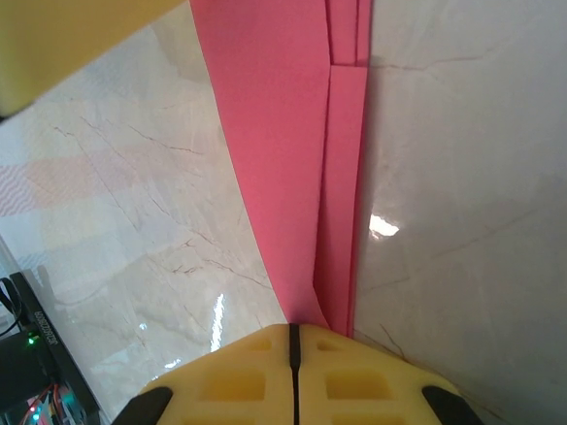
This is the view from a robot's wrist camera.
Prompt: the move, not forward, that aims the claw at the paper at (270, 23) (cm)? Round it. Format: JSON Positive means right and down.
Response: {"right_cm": -1, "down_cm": -7}

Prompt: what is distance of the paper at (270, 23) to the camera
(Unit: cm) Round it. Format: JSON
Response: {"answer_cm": 7}

